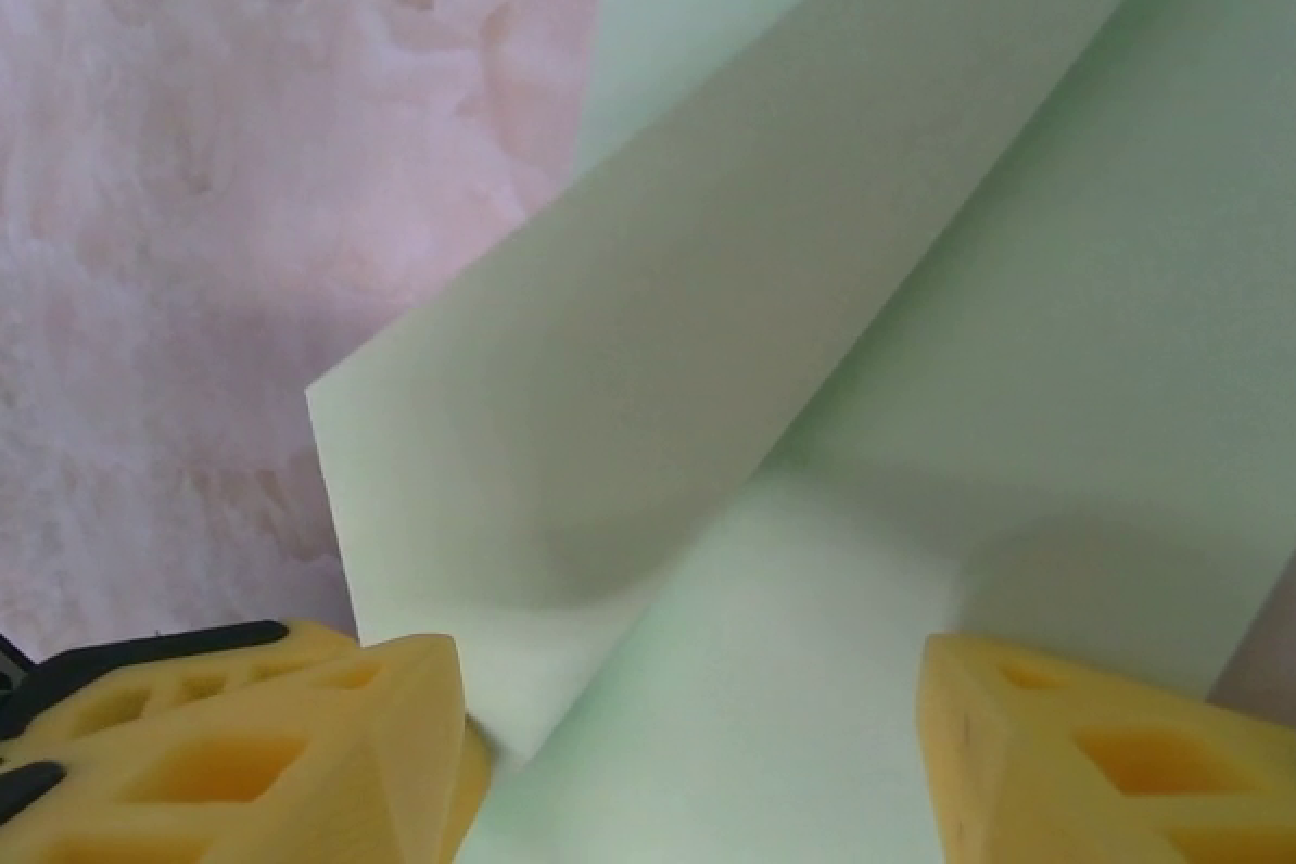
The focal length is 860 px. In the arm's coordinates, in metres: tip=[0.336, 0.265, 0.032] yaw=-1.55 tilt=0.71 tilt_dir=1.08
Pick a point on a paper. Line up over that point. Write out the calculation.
Paper: pixel (1080, 446)
Spot straight below the gripper: (788, 609)
Gap right in the picture ≈ 0.034 m
Gap up in the picture ≈ 0.026 m
Picture right, in the arm's axes = (cos(yaw), sin(yaw)) = (cos(-1.55), sin(-1.55)) = (0.021, -1.000)
Picture up, in the arm's axes = (-sin(yaw), cos(yaw)) = (1.000, 0.021)
Move = gap right × picture right + gap up × picture up = 0.034 × (0.021, -1.000) + 0.026 × (1.000, 0.021) = (0.027, -0.033) m
New position = tip + move = (0.336, 0.265) + (0.027, -0.033) = (0.363, 0.232) m
Distance to move = √(0.027² + (-0.033)²) = 0.043 m
Already lined up (within 0.02 m)? 0.043 ≥ 0.02, so no
